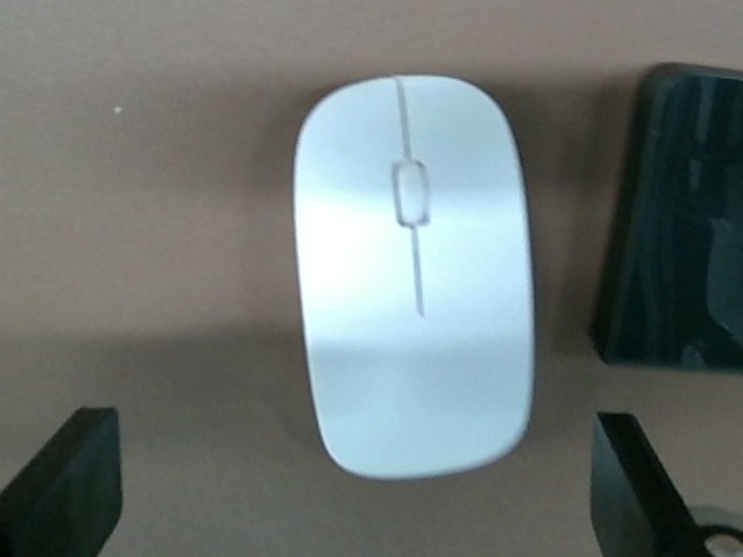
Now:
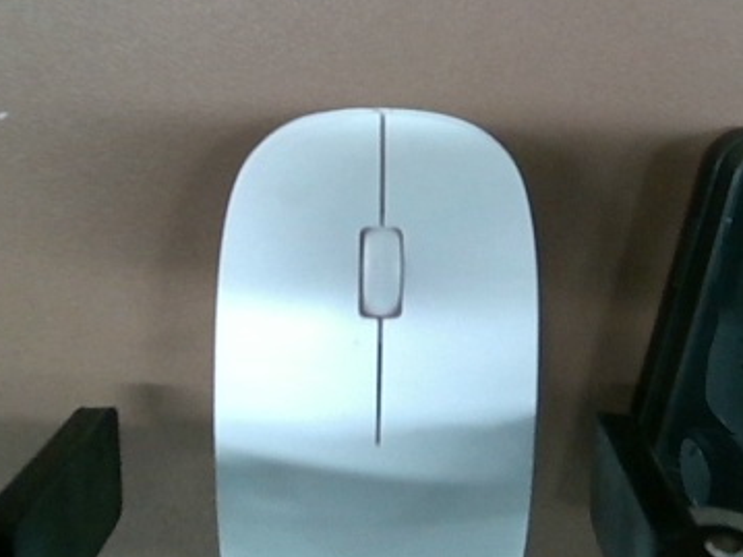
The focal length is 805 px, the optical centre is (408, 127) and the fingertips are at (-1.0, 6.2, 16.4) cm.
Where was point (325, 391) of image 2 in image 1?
[380, 282]
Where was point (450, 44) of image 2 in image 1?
[443, 23]
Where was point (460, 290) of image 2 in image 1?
[468, 201]
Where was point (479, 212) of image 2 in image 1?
[476, 145]
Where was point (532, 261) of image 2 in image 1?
[518, 177]
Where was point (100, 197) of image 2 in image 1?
[194, 162]
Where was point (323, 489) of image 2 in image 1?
[385, 363]
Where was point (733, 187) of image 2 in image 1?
[658, 109]
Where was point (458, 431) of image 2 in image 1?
[476, 302]
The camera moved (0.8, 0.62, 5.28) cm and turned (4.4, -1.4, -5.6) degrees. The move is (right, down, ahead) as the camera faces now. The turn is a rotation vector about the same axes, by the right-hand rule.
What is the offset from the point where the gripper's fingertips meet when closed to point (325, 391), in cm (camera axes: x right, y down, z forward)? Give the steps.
In image 1: (380, 282)
Lens distortion: small
Corrected for the turn = (380, 282) rotated by (-4.4, 1.4, 5.6) degrees = (381, 344)
Parallax in x = 381 - 325 = 56 px
Pixels from centre = 381 - 408 = -27 px
Depth = (focal length · move right - pixels from centre · move ahead) / parallax = (805 · 0.8 - (-27) · 5.28) / 56 = (644 - (-142.56)) / 56 = 786.56 / 56 = 14.0 cm
Right of the camera = (x - centre x) · depth / focal length = (325 - 408) · 14.0 / 805 = -1.4 cm
Down from the camera = (y - centre y) · depth / focal length = (391 - 127) · 14.0 / 805 = 4.6 cm
From the fingertips = (right, down, depth) - fingertips = (-1.4, 4.6, 14.0) - (-1.0, 6.2, 16.4) = (-0.4, -1.6, -2.4) cm
Between the fingers? maybe
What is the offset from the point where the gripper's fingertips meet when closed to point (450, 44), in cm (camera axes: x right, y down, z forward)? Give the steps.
In image 1: (443, 23)
Lens distortion: small
Corrected for the turn = (443, 23) rotated by (-4.4, 1.4, 5.6) degrees = (469, 90)
Parallax in y = 90 - 44 = 46 px
Pixels from centre = 90 - 127 = -37 px
Depth = (focal length · move down - pixels from centre · move ahead) / parallax = (805 · 0.62 - (-37) · 5.28) / 46 = (499.1 - (-195.36)) / 46 = 694.46 / 46 = 15.1 cm
Right of the camera = (x - centre x) · depth / focal length = (450 - 408) · 15.1 / 805 = 0.8 cm
Down from the camera = (y - centre y) · depth / focal length = (44 - 127) · 15.1 / 805 = -1.6 cm
From the fingertips = (right, down, depth) - fingertips = (0.8, -1.6, 15.1) - (-1.0, 6.2, 16.4) = (1.8, -7.8, -1.3) cm
Between the fingers? no
